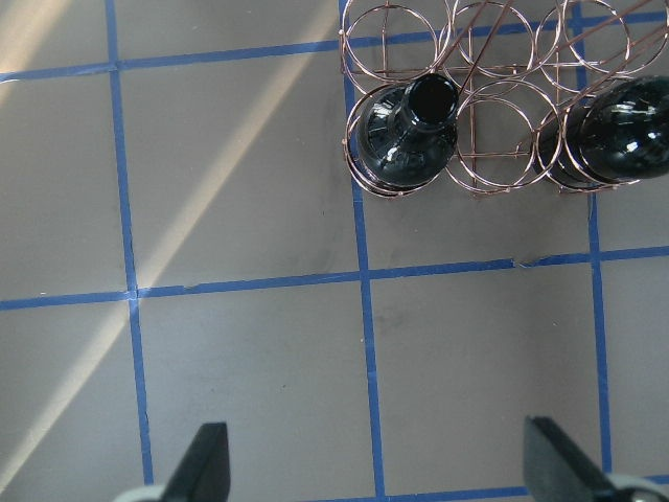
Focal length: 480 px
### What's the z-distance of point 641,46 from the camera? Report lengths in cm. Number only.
48.6

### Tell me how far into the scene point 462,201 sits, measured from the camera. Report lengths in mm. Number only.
495

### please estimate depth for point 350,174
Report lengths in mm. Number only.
497

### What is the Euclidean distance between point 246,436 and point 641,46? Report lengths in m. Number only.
0.571

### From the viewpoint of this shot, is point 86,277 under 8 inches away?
nope

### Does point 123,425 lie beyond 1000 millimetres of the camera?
nope

